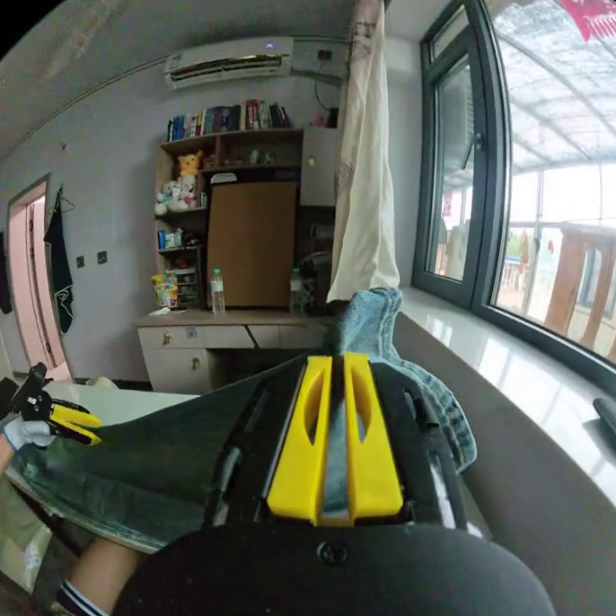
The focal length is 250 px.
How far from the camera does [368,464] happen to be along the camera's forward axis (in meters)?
0.059

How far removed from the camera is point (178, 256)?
1676mm

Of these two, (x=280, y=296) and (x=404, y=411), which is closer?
(x=404, y=411)

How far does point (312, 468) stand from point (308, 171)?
62.01 inches

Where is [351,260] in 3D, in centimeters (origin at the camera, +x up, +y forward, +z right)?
(21.5, 112.8, 19.1)

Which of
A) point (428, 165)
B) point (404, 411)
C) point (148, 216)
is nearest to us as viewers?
point (404, 411)

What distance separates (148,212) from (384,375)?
7.264 feet

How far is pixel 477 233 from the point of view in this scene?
82.8 cm

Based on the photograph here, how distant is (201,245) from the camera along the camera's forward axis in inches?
61.04

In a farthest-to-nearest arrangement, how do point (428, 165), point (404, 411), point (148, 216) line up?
point (148, 216)
point (428, 165)
point (404, 411)

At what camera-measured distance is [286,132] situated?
4.576 ft

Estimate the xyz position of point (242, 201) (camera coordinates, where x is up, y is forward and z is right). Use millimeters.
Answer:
(632, 1438, -389)

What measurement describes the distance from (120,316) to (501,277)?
2.670 metres

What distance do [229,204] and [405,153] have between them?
3.442ft

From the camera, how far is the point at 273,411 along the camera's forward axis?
0.081 metres

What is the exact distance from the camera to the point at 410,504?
47 millimetres

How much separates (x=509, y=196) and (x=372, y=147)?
0.611m

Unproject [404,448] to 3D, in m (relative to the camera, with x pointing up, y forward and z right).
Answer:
(-0.041, 0.063, 0.028)

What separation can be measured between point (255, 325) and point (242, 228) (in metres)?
0.577

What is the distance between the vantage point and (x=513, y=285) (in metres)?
0.714

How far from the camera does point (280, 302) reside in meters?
1.482

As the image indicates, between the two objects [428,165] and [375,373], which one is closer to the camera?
[375,373]

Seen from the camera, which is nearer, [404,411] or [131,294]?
[404,411]
